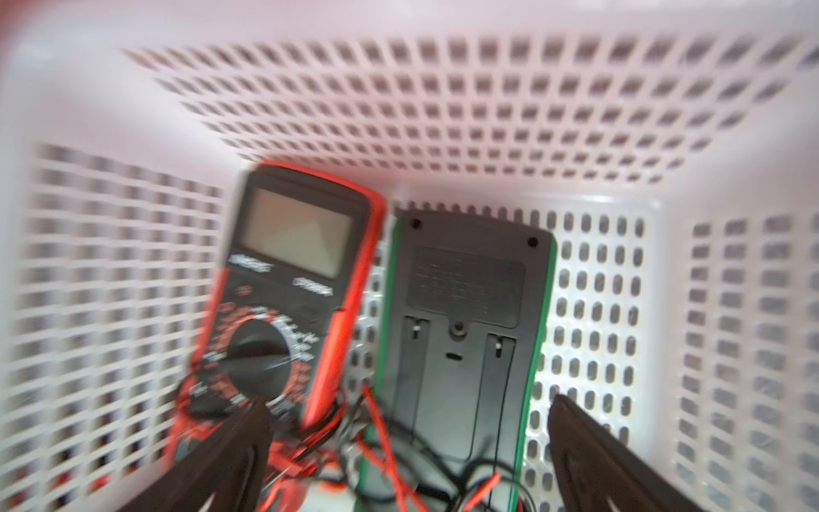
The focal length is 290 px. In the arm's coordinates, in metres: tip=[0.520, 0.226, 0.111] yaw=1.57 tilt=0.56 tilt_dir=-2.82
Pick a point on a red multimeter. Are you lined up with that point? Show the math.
Red multimeter: pixel (286, 297)
Spot straight below the gripper: (427, 363)
Gap right in the picture ≈ -0.079 m
Gap up in the picture ≈ 0.030 m
Picture right, in the arm's axes = (cos(yaw), sin(yaw)) = (cos(1.57), sin(1.57)) = (0.001, 1.000)
Picture up, in the arm's axes = (-sin(yaw), cos(yaw)) = (-1.000, 0.001)
Move = gap right * picture right + gap up * picture up = -0.079 * (0.001, 1.000) + 0.030 * (-1.000, 0.001) = (-0.030, -0.079) m
Goal = tip + move = (0.520, 0.226) + (-0.030, -0.079) = (0.490, 0.147) m
Distance to move = sqrt((-0.030)^2 + (-0.079)^2) = 0.085 m
Lined up (within 0.02 m)? 0.085 >= 0.02, so no
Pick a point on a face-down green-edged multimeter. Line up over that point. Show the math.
Face-down green-edged multimeter: pixel (470, 276)
Spot straight below the gripper: (427, 363)
Gap right in the picture ≈ 0.022 m
Gap up in the picture ≈ 0.043 m
Picture right, in the arm's axes = (cos(yaw), sin(yaw)) = (cos(1.57), sin(1.57)) = (0.001, 1.000)
Picture up, in the arm's axes = (-sin(yaw), cos(yaw)) = (-1.000, 0.001)
Move = gap right * picture right + gap up * picture up = 0.022 * (0.001, 1.000) + 0.043 * (-1.000, 0.001) = (-0.043, 0.022) m
Goal = tip + move = (0.520, 0.226) + (-0.043, 0.022) = (0.477, 0.248) m
Distance to move = sqrt((-0.043)^2 + 0.022^2) = 0.048 m
Already lined up (within 0.02 m)? 0.048 >= 0.02, so no
